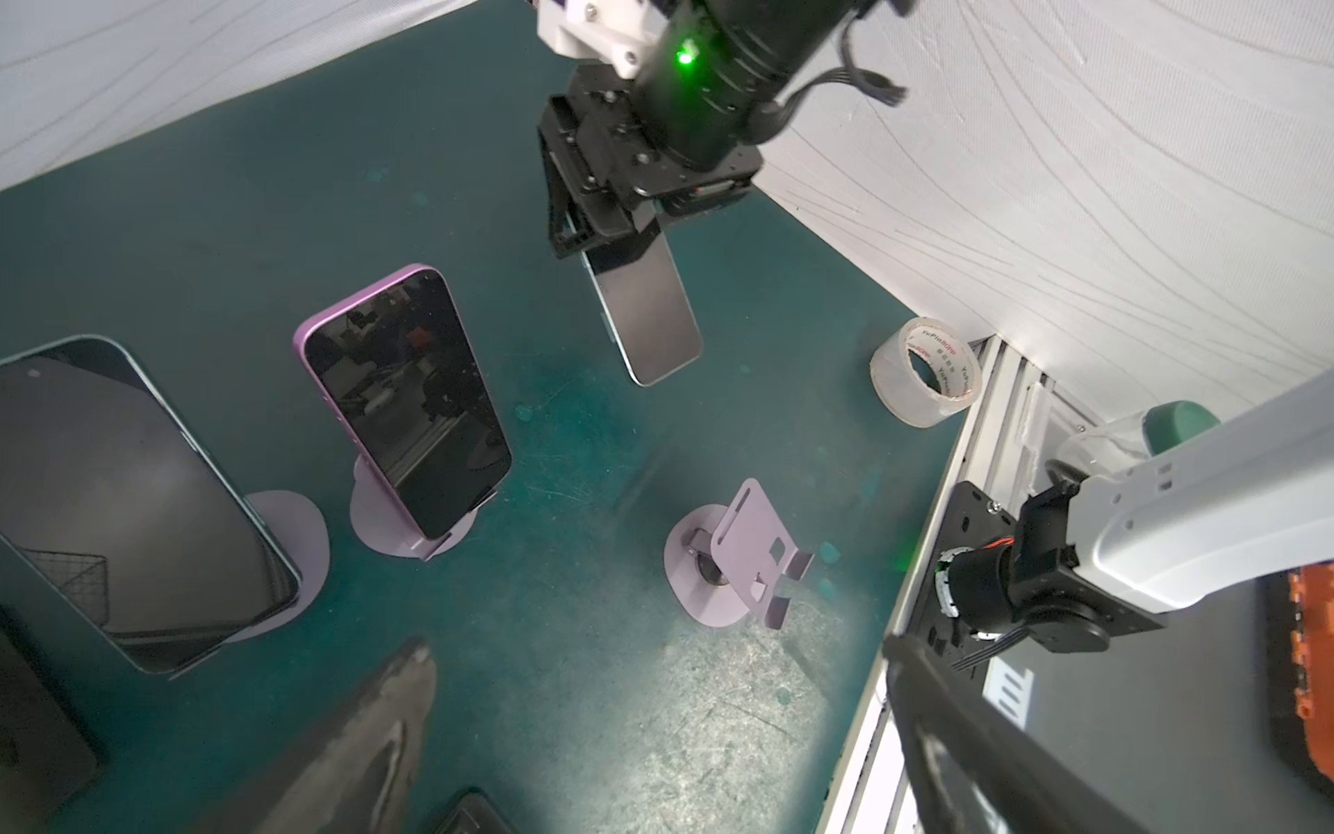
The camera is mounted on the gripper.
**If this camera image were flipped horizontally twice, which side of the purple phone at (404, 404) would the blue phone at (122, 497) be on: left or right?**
Left.

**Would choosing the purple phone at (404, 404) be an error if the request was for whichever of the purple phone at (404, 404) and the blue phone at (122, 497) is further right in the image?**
No.

